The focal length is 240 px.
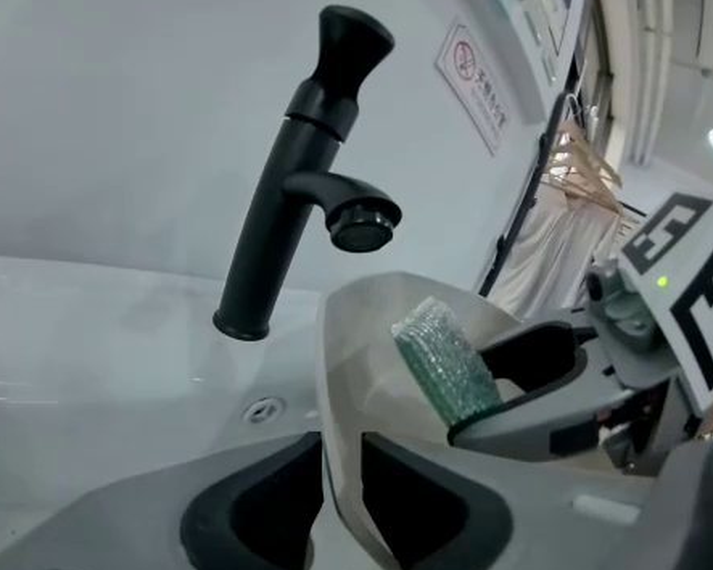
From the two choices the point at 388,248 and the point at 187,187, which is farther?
the point at 388,248

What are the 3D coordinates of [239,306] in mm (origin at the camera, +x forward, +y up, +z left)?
(168, -15, 87)

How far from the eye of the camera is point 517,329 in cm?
17.7

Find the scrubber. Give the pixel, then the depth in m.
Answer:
(438, 363), 0.123 m

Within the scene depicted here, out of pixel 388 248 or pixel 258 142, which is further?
pixel 388 248

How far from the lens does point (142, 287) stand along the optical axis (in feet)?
0.515

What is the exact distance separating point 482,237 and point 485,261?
74 millimetres

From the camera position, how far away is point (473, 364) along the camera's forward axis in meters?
0.144

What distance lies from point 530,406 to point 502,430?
1.8 cm

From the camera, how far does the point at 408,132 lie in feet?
1.040

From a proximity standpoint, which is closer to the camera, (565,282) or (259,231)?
(259,231)

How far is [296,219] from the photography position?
153 millimetres

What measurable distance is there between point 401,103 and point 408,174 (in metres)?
0.098

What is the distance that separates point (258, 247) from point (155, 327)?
93mm

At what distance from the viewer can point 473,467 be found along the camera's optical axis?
0.060m

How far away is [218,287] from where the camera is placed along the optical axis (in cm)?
21.7

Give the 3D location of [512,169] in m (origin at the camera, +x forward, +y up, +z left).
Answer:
(0.509, 0.279, -0.367)

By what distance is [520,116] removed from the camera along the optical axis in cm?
45.4
